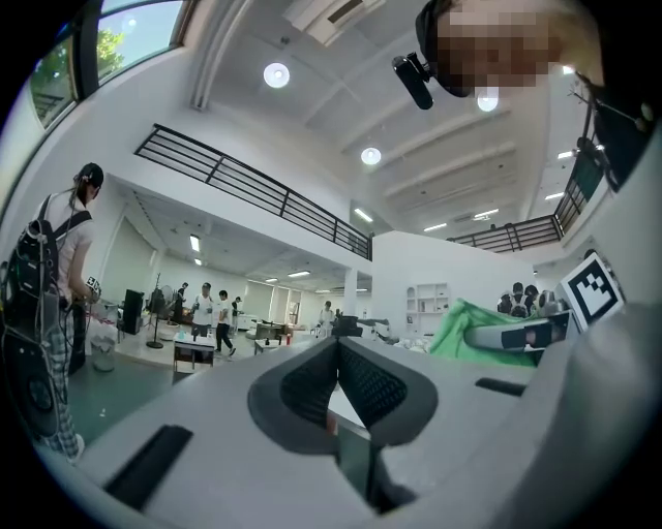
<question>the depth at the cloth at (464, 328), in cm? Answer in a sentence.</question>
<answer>From the lens, the cloth at (464, 328) is about 15 centimetres away.</answer>
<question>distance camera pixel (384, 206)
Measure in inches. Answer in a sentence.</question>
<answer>The distance from the camera to pixel (384, 206) is 231 inches.</answer>
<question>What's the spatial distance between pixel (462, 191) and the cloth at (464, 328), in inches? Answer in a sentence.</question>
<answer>Going straight from pixel (462, 191) to the cloth at (464, 328) covers 288 inches.</answer>
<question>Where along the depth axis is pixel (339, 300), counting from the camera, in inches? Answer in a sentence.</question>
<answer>Relative to the camera, pixel (339, 300) sits at a depth of 282 inches.</answer>
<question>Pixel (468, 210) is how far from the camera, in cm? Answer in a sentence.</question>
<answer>From the viewpoint of this photo, pixel (468, 210) is 563 centimetres away.</answer>
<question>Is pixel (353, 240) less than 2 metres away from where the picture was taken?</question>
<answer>no</answer>
